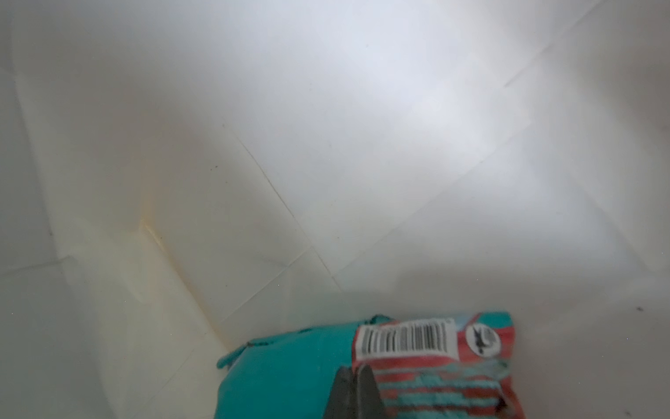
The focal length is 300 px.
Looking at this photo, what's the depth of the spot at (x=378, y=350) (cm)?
9.9 centimeters
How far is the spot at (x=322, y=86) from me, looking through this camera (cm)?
12.1 centimeters
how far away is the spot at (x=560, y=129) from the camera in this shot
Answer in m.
0.093 meters
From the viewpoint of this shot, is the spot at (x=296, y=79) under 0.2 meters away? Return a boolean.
true
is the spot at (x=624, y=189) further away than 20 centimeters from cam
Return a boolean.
false
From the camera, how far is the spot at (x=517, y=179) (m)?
0.100 meters
